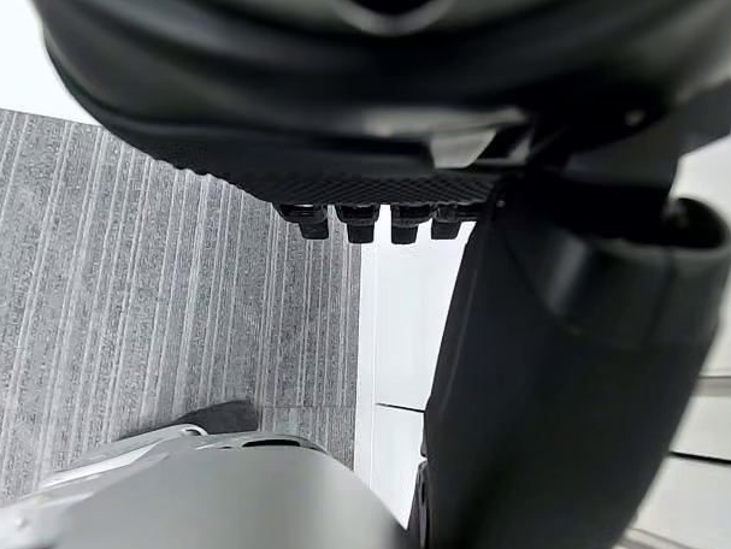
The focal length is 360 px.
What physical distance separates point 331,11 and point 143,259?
632mm

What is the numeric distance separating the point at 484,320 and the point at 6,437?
693 millimetres

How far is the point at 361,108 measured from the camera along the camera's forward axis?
0.05m

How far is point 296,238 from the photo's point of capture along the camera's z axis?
0.65 m

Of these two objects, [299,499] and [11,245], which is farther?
[11,245]

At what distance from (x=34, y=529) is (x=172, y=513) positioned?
0.632ft

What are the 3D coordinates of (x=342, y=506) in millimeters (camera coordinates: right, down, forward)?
(-5, 48, 72)

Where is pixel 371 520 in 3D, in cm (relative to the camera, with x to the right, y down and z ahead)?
(0.1, 4.9, 6.9)

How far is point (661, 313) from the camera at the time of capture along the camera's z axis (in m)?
0.04

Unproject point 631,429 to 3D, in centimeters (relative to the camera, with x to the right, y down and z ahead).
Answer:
(3.7, 2.1, 4.7)

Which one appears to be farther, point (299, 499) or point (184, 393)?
point (184, 393)

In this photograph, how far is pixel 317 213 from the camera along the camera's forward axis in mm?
116

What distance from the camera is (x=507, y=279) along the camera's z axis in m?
0.05

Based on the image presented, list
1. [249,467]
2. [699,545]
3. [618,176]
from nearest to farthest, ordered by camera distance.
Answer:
[618,176] → [249,467] → [699,545]

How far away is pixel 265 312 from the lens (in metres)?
0.61

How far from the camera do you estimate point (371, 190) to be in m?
0.07

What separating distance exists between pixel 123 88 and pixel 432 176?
0.05 m

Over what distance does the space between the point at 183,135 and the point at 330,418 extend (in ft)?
1.97

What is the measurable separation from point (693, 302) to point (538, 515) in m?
0.04

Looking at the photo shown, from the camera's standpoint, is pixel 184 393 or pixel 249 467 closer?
pixel 249 467

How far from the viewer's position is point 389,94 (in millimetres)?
51

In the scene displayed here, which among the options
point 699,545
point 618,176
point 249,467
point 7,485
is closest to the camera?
point 618,176

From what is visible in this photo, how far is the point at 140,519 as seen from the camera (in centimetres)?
6.1
